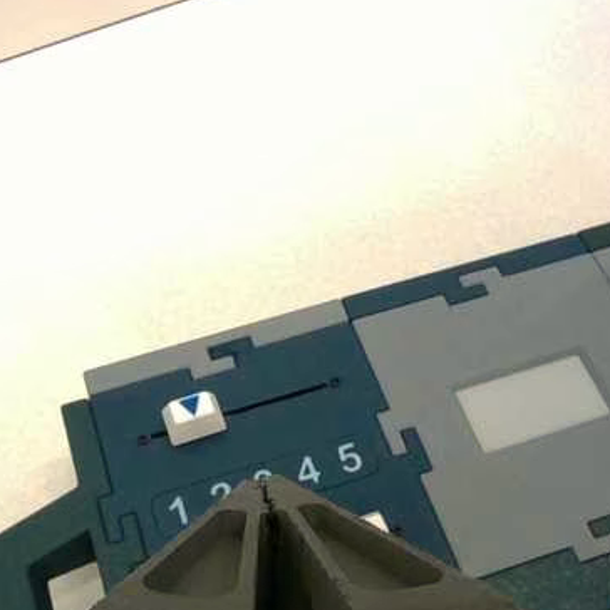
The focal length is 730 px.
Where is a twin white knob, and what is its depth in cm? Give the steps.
Pixel: (195, 414)
Edge pixels: (164, 427), (220, 408)
Apparent size = √((220 - 164)² + (427 - 408)²) = 59 px
True size ≈ 1.9 cm
Distance = focal length · true size / apparent size = 730 · 1.9 / 59 = 23.5 cm
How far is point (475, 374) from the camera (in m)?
0.256
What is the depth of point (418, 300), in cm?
26.9
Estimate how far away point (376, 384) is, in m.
0.255
